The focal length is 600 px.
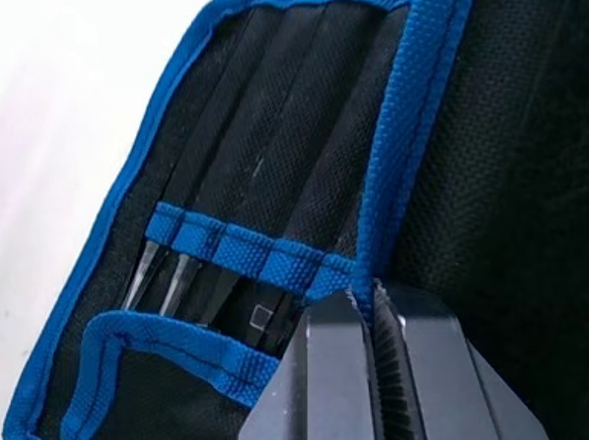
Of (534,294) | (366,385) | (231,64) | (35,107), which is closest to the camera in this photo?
(366,385)

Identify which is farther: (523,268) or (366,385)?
(523,268)

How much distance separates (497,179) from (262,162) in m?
0.066

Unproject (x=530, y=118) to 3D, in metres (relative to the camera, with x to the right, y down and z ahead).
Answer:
(0.040, -0.017, 0.101)

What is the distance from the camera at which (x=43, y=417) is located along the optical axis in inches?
6.76

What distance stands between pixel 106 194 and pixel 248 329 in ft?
0.276

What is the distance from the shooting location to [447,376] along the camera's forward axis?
6.7 cm

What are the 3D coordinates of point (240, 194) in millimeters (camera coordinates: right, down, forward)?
(-13, -6, 150)

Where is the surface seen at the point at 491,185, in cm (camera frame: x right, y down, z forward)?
(3.3, -0.6, 9.9)

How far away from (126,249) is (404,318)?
11.4 centimetres

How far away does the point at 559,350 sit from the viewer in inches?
3.73

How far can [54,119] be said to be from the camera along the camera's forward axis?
252mm

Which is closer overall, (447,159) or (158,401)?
(447,159)

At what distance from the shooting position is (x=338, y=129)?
0.139 metres

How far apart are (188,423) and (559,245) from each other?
88 millimetres

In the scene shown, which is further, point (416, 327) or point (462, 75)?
point (462, 75)

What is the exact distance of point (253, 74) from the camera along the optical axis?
171 mm

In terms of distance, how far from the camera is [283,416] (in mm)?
65

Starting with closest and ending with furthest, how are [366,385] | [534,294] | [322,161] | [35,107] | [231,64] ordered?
[366,385], [534,294], [322,161], [231,64], [35,107]

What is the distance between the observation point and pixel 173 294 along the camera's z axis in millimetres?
153

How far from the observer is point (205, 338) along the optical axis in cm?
13.6

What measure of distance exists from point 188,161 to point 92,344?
0.057 metres

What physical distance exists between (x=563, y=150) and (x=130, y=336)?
112 mm
